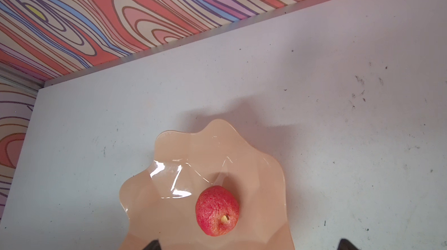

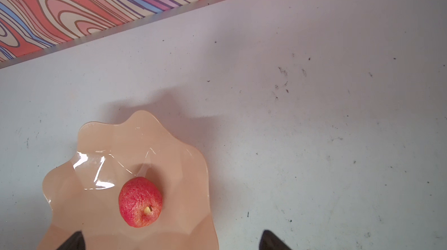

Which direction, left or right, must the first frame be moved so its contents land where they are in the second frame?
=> left
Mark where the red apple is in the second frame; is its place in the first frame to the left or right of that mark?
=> right
